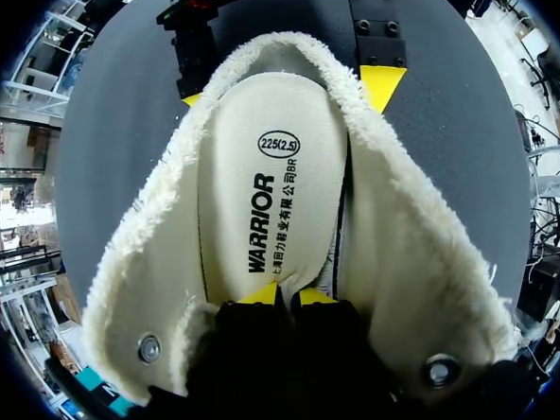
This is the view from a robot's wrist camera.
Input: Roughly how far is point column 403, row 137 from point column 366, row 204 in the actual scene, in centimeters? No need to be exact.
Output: About 6 centimeters.
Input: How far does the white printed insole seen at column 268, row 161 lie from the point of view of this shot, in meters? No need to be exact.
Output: I'd estimate 0.08 meters.
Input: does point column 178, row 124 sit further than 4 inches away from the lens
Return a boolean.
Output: true
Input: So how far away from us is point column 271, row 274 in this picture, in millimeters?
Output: About 93 millimeters from the camera.
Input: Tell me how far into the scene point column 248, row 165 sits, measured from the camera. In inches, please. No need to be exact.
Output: About 3 inches.
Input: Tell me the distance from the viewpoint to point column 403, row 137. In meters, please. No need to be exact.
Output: That's 0.10 meters.
